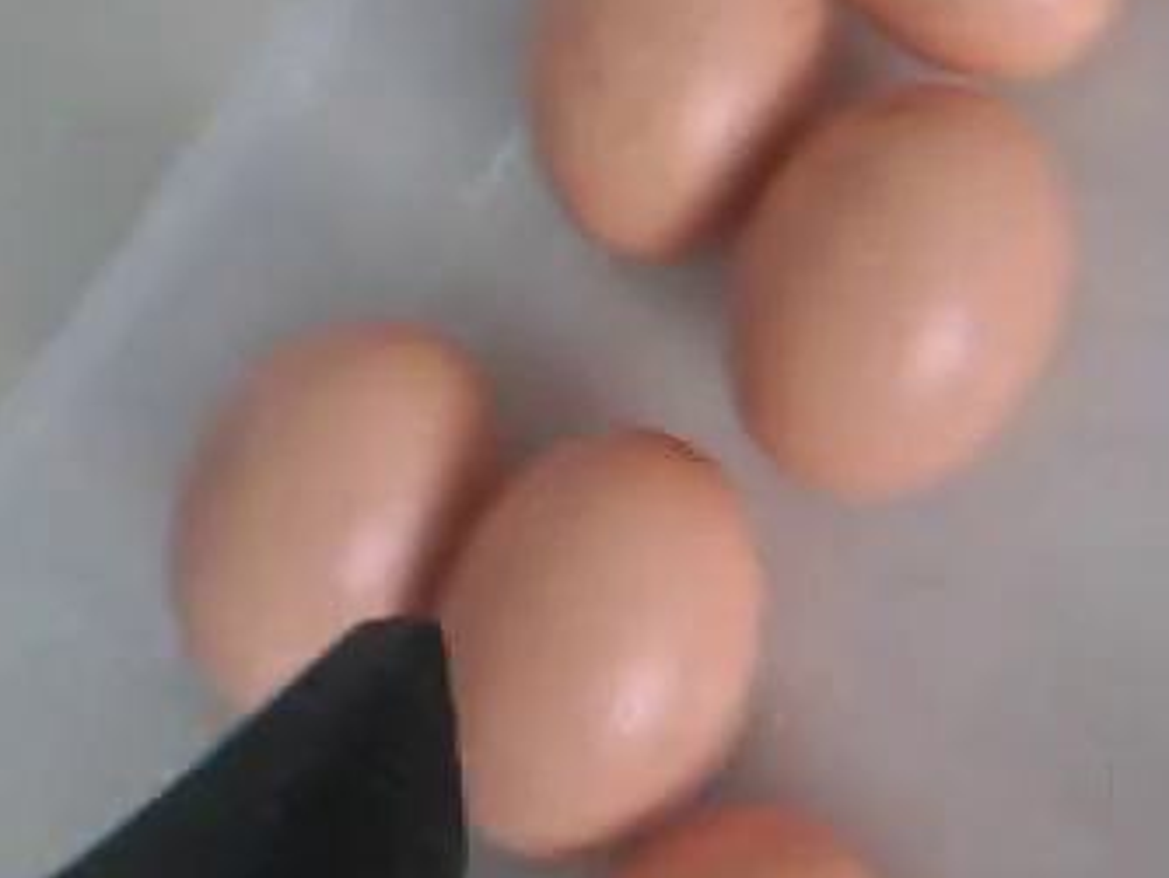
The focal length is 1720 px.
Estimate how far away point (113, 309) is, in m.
0.30
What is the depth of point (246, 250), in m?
0.29
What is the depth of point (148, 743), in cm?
28.5
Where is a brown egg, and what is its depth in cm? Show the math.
Position in the image: (904, 285)
Edges: (901, 92), (901, 491)
Span in the image = 491 - 92 = 399 px
Physical span ≈ 5.3 cm
Distance from the camera = focal length · physical span / span in the image = 1720 · 5.3 / 399 = 22.8 cm
